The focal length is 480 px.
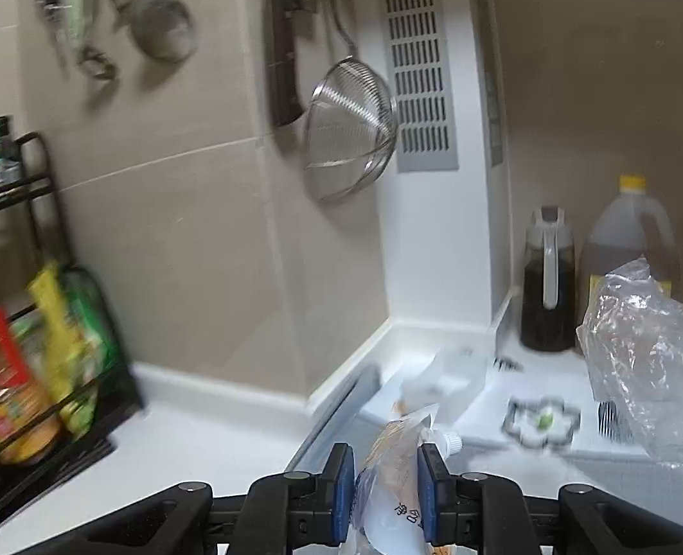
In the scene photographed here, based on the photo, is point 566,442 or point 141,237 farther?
point 141,237

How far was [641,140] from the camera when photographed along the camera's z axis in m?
0.56

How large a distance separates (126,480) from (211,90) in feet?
1.44

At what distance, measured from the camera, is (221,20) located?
39.5 centimetres

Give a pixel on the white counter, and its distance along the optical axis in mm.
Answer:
(193, 442), 548 mm

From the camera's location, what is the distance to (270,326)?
490mm

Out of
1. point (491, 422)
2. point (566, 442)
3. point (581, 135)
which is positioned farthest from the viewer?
point (581, 135)

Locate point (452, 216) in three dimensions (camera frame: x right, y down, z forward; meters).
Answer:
(0.138, -0.078, 0.590)

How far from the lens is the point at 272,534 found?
7.2 centimetres

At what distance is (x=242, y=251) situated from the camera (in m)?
0.47

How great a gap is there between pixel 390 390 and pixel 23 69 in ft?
2.40

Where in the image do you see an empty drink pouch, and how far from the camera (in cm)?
(392, 506), 12.2 cm

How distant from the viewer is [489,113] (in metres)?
0.56

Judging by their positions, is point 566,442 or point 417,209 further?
point 417,209

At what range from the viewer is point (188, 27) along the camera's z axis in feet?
1.34

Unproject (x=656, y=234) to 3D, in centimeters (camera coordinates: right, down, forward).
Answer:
(39.7, -6.7, 51.4)

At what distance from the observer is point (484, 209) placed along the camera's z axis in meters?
0.57

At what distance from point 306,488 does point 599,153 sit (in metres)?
0.66

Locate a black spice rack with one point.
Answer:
(123, 387)

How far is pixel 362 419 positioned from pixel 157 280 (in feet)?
0.97
